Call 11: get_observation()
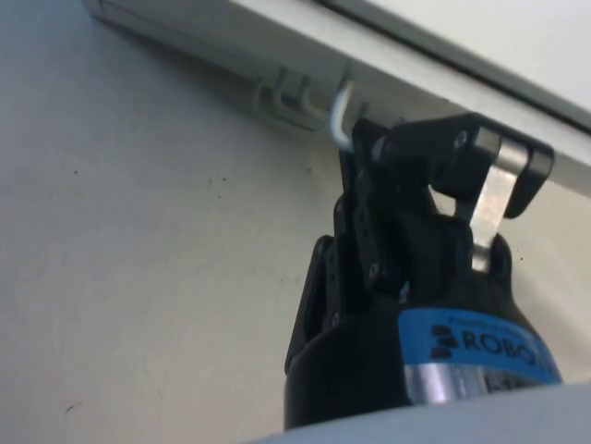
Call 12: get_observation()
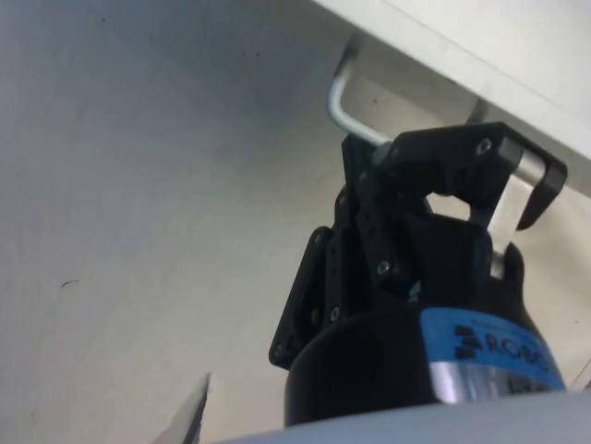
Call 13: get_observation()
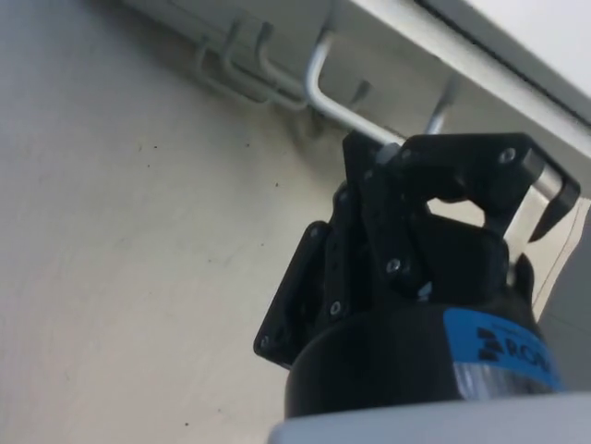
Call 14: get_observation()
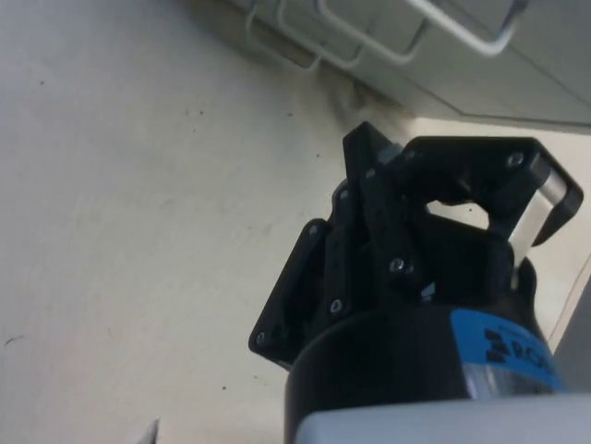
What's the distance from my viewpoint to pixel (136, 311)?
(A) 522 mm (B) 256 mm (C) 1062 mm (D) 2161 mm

A

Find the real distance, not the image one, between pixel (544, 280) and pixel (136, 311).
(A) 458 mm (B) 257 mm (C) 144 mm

A

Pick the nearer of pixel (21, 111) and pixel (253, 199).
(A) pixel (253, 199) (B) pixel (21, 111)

B

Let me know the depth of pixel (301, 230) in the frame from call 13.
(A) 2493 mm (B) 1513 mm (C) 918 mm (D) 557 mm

D

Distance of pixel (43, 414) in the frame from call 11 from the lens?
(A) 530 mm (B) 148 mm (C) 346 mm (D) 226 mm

A

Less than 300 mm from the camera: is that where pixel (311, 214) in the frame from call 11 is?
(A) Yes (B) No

B

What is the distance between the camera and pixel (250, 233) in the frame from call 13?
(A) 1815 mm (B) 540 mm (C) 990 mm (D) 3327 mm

B

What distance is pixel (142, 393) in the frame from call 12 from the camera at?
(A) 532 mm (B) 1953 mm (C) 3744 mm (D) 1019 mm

A

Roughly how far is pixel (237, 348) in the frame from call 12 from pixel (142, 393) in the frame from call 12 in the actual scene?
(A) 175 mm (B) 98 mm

B

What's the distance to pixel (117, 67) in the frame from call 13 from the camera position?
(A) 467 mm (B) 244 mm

A

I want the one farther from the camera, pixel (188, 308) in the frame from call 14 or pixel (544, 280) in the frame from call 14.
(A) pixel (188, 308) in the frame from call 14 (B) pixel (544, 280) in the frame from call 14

B

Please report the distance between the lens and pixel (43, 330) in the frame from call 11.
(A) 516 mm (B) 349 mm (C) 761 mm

A

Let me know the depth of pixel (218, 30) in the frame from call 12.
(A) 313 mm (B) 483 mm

B

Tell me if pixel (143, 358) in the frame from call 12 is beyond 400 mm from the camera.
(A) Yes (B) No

A

